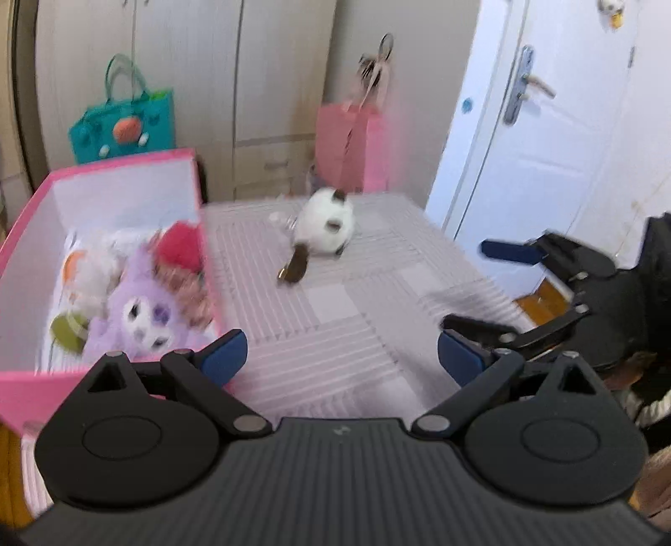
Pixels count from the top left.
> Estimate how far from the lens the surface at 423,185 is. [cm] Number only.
76.3
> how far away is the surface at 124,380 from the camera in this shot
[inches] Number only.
2.7
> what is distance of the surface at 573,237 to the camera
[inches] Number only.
47.1
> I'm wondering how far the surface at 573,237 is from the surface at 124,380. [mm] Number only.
1645
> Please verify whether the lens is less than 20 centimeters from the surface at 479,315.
no
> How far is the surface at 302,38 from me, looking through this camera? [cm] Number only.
90.9
